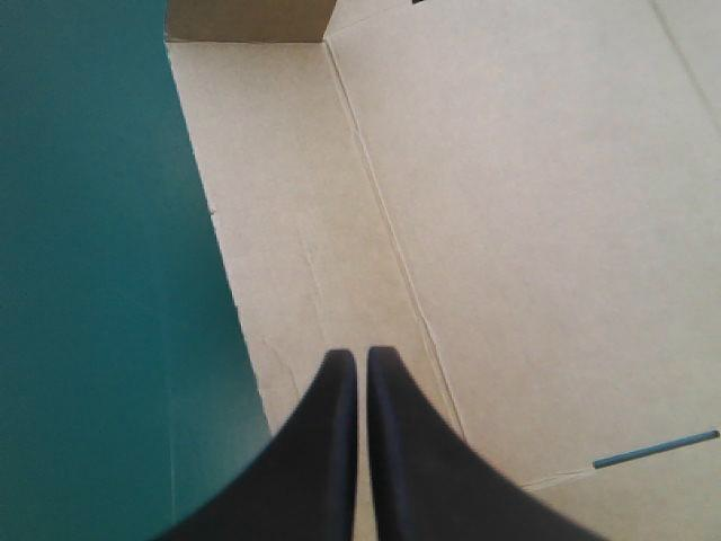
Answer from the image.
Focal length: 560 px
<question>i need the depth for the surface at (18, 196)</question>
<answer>That's 15.8 inches.</answer>
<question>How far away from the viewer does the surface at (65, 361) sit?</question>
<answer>Roughly 14.6 inches.</answer>
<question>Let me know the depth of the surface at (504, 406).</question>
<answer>11.5 inches, roughly.</answer>
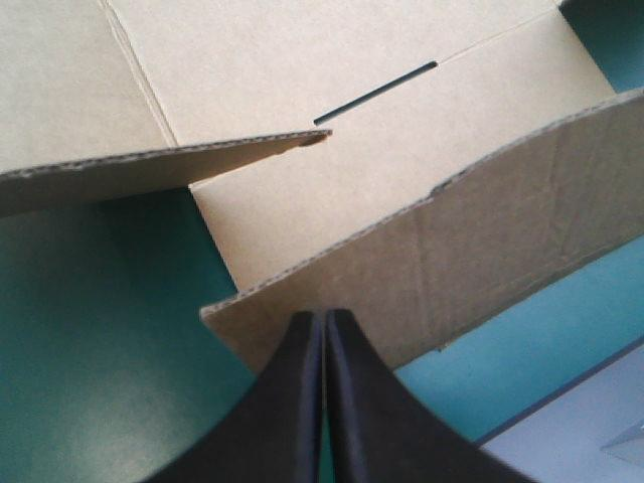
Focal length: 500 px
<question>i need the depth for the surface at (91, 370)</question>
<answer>That's 7.7 inches.</answer>
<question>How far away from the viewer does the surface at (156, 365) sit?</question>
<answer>Roughly 7.7 inches.</answer>
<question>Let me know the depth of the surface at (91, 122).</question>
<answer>8.5 inches, roughly.</answer>
